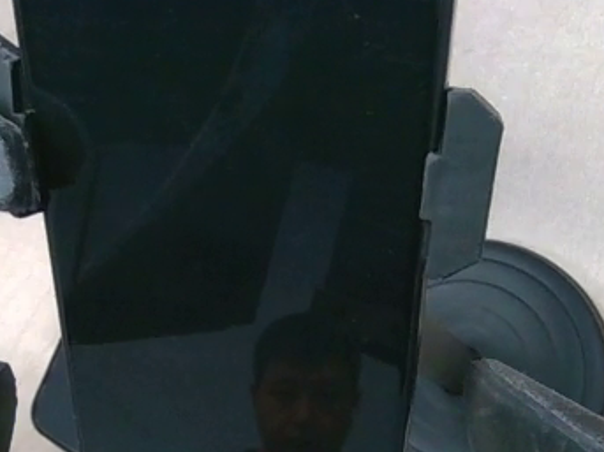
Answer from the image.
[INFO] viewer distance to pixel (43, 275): 0.411 metres
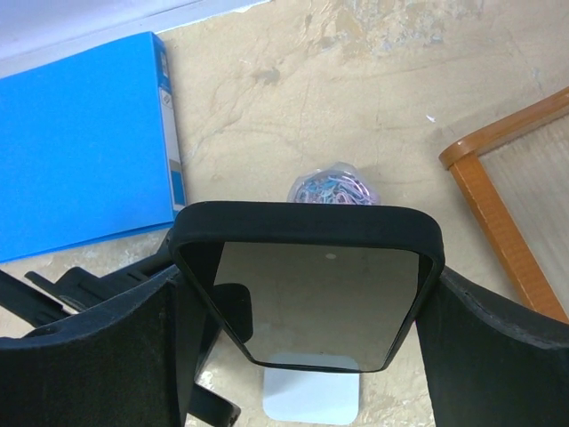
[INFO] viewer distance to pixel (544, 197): 0.267 metres
